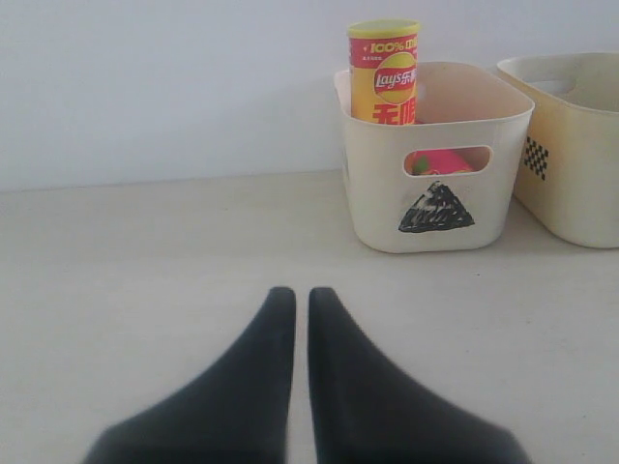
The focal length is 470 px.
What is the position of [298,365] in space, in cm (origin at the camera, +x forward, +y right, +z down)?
(37.0, -0.7, 12.1)

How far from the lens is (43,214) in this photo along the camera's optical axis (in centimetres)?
63.6

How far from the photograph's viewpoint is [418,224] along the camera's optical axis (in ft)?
1.531

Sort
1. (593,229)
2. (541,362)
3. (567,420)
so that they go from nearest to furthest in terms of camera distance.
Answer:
(567,420) → (541,362) → (593,229)

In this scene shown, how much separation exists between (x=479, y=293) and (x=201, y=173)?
428 millimetres

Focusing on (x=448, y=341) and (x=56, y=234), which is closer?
(x=448, y=341)

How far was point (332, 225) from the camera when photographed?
1.822 ft

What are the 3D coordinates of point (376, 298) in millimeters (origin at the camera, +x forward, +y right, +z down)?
(433, 63, 80)

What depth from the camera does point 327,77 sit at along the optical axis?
0.632m

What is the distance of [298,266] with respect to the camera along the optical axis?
0.486m

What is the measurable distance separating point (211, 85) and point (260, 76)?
0.066 metres

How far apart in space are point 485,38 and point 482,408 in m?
0.471

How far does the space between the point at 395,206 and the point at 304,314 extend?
13.4 cm

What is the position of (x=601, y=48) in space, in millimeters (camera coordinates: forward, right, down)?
(627, 383, -210)

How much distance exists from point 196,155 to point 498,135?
1.381 feet

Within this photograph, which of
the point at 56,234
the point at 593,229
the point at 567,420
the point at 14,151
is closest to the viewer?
the point at 567,420

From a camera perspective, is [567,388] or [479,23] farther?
[479,23]

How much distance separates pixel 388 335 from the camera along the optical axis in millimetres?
389

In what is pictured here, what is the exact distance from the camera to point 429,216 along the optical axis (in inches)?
18.14

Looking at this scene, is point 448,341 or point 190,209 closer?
point 448,341

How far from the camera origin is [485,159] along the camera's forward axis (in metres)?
0.460

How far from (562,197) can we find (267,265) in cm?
30.5

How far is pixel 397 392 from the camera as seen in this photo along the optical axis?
0.068 metres
